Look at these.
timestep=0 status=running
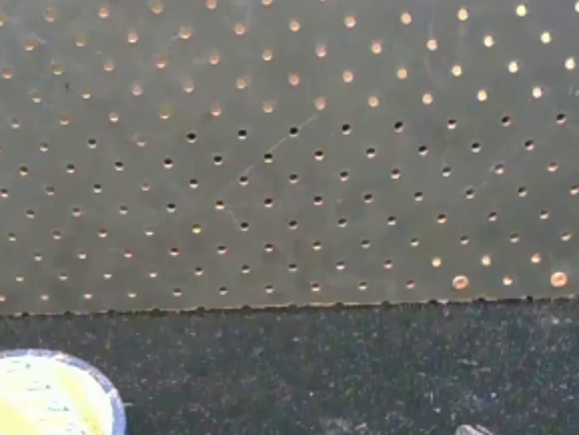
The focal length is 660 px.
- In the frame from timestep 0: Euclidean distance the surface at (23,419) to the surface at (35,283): 10.6 cm.
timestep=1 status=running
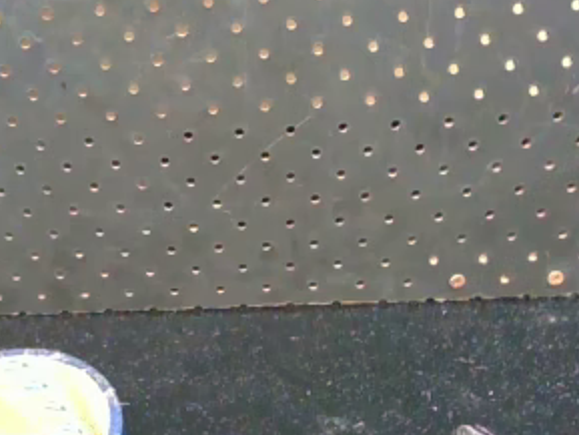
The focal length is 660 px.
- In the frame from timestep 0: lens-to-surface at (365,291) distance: 37.6 cm.
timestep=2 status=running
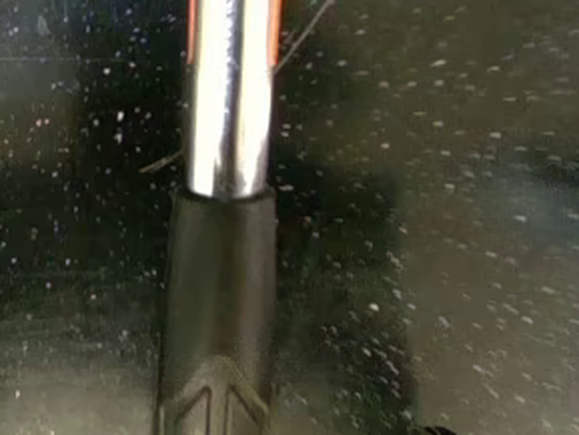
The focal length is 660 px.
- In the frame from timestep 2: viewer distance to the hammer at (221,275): 8.4 cm.
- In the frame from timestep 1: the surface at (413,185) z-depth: 35.4 cm.
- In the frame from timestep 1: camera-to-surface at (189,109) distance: 32.5 cm.
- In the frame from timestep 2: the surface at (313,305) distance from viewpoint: 9.9 cm.
